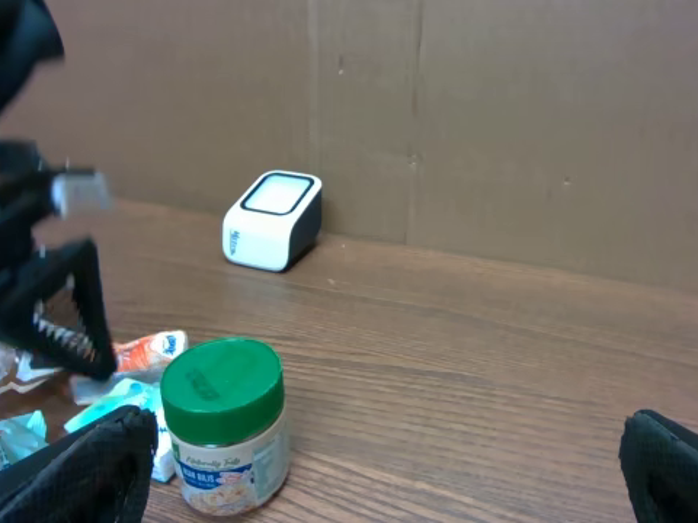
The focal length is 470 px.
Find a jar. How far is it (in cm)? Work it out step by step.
Pixel: (223, 378)
Edges: (170, 434), (284, 419)
Span in pixels = √((284 - 170)² + (434 - 419)²) = 115 px
Physical span ≈ 5.8 cm
Distance = focal length × physical span / span in pixels = 470 × 5.8 / 115 = 23.7 cm
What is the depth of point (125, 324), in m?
0.442
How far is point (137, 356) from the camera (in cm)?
35.3
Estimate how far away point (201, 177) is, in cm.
72.1
